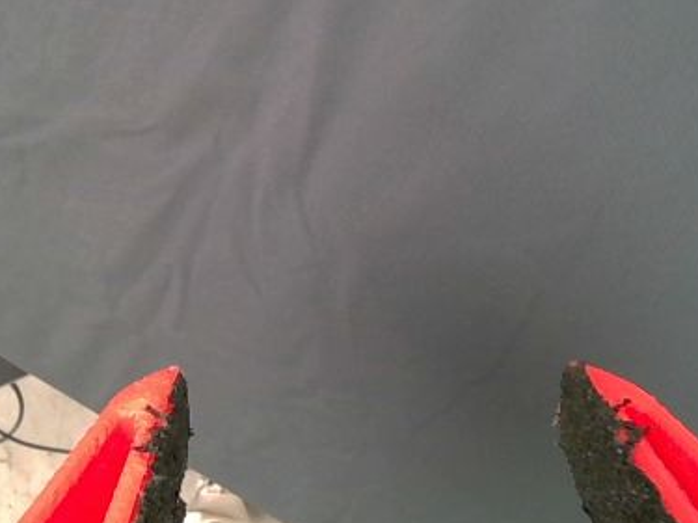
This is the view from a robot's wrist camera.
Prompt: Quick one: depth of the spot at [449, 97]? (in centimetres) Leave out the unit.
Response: 30.7

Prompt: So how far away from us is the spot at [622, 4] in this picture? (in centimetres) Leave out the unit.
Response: 29.7

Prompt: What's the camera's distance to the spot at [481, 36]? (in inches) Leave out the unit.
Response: 11.8

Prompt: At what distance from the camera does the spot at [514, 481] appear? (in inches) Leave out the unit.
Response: 14.8

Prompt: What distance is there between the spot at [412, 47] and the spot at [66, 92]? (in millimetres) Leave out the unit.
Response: 148

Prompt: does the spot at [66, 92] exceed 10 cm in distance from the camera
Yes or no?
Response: Yes

